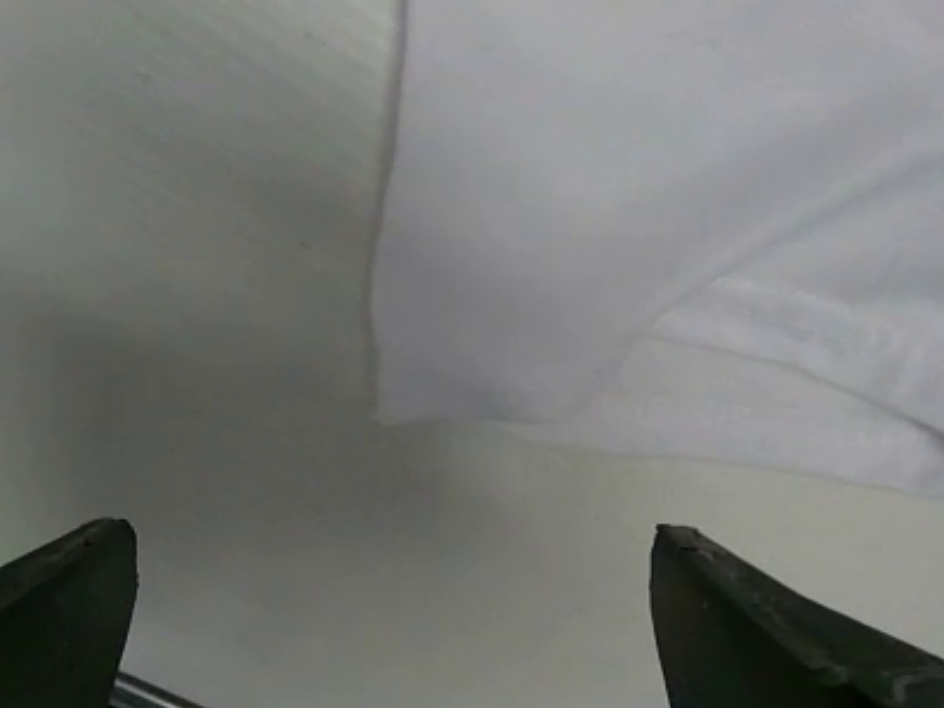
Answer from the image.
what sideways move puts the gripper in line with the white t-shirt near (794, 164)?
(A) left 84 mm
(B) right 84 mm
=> B
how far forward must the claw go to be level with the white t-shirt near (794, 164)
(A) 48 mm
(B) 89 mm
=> B
